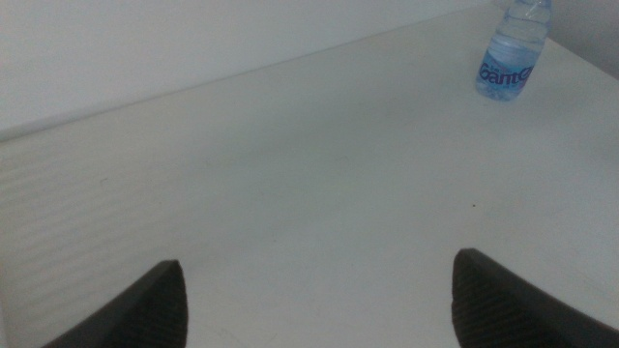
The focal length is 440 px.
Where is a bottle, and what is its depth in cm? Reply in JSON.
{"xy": [516, 43], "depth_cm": 55.1}
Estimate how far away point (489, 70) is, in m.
0.58
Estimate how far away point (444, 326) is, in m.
0.40
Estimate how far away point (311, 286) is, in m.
0.43
